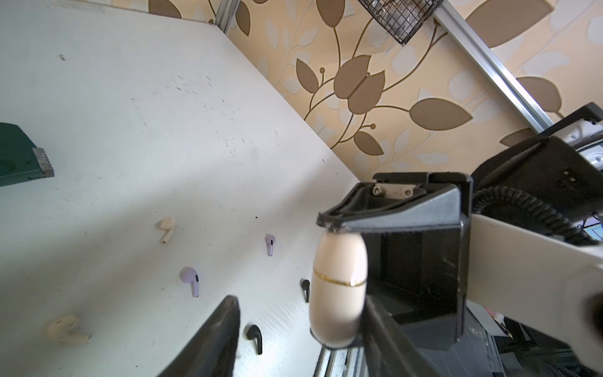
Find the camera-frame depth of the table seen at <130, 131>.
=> It's roughly 31.4 cm from the lens.
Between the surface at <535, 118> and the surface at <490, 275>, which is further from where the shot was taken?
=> The surface at <535, 118> is deeper.
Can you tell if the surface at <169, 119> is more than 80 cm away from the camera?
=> nope
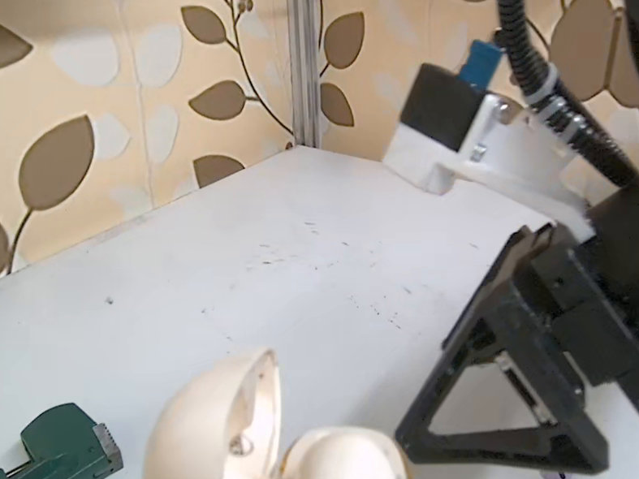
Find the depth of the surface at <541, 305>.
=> It's roughly 20.6 cm from the lens.
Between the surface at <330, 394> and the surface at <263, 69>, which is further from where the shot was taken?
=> The surface at <263, 69> is deeper.
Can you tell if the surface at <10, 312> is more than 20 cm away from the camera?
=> yep
